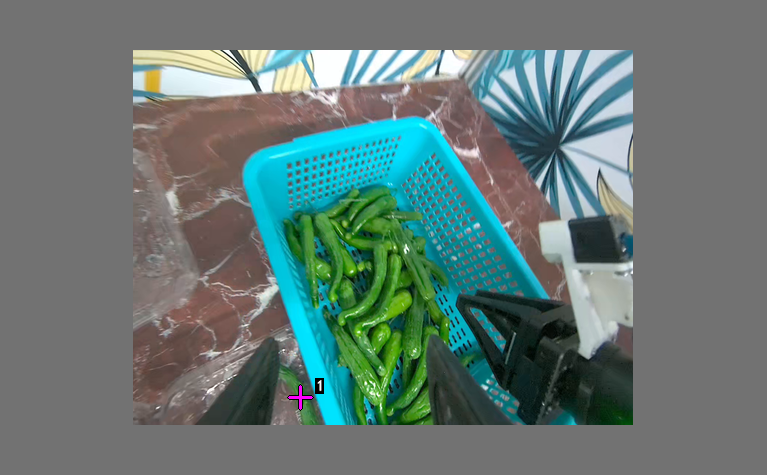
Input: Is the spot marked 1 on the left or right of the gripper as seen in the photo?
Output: left
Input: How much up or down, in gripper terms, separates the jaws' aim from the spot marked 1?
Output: 19.4 centimetres down
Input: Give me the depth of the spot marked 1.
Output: approx. 25.6 centimetres
